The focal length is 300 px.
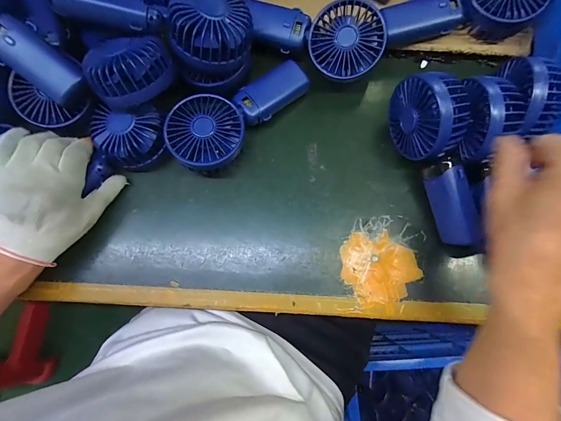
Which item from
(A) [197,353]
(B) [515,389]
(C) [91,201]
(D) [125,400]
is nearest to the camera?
(B) [515,389]

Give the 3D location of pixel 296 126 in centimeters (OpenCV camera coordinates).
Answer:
(2.0, -10.6, 37.6)

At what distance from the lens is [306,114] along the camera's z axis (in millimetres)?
384

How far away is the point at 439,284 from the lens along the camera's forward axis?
0.337 meters

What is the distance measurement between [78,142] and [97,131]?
0.075ft

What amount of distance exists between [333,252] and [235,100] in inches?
8.29

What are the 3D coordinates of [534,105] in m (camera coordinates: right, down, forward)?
(0.242, -0.101, 0.283)

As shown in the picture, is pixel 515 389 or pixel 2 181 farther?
pixel 2 181

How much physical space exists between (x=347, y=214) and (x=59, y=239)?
0.311 metres

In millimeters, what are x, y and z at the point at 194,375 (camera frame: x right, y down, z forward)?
(-96, 183, 329)

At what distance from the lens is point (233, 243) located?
0.343 meters

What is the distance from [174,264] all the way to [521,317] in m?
0.324

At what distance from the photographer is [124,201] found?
353 mm

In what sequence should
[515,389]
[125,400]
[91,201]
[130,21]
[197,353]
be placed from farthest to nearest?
[197,353]
[91,201]
[130,21]
[125,400]
[515,389]

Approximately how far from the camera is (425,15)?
0.344m

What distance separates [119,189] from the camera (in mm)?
350

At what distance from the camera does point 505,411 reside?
235 mm

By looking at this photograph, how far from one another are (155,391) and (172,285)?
0.102 meters

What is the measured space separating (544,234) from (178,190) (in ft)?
1.128

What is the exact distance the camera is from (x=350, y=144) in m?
0.369

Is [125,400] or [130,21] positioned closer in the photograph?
[125,400]

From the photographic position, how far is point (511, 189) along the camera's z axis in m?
0.234

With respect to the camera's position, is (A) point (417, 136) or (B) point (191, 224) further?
(B) point (191, 224)
